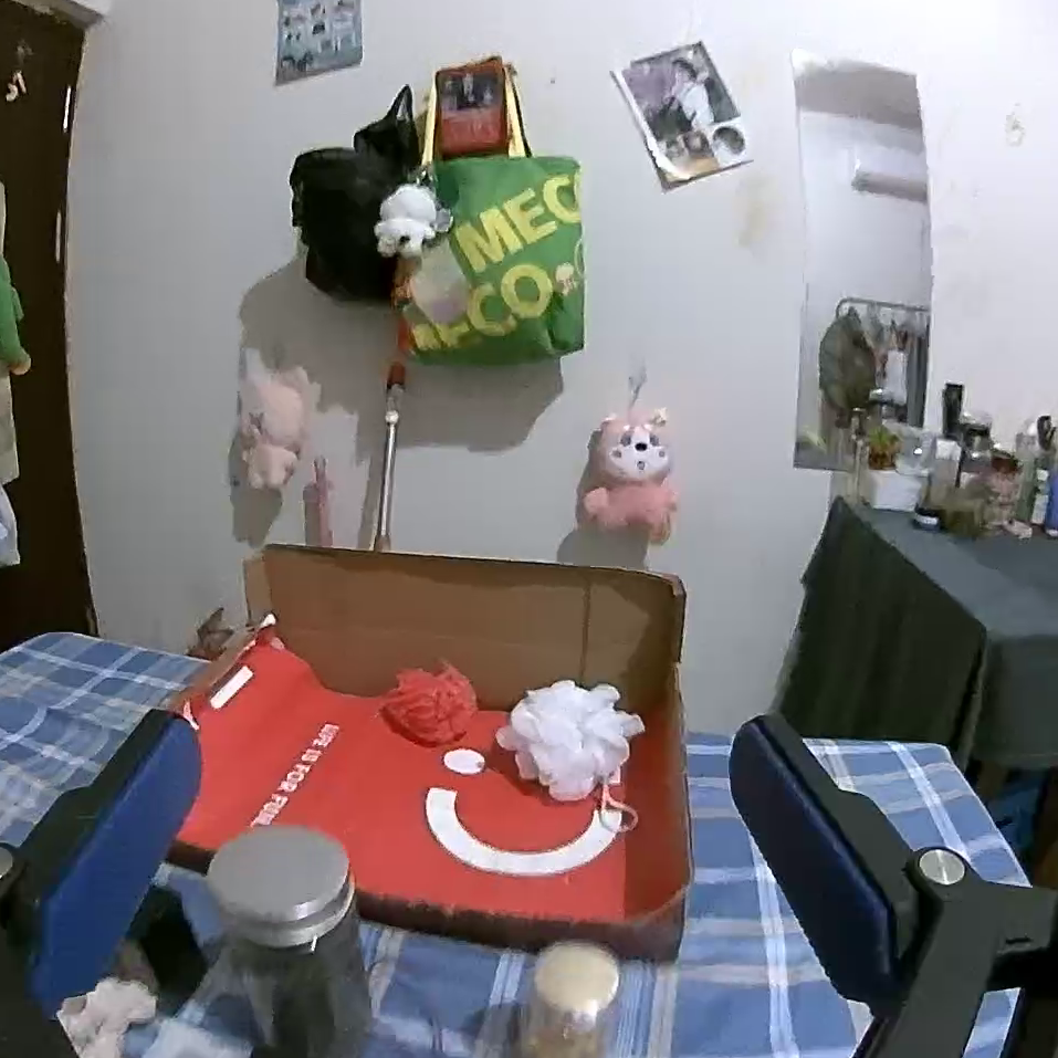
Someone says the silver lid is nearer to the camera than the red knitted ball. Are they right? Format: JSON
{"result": "yes"}
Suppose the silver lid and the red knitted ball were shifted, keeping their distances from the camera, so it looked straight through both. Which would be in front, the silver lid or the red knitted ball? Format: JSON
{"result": "the silver lid"}
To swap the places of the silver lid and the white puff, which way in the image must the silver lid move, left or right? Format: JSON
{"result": "right"}
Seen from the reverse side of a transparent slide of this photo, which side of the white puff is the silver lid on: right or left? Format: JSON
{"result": "right"}
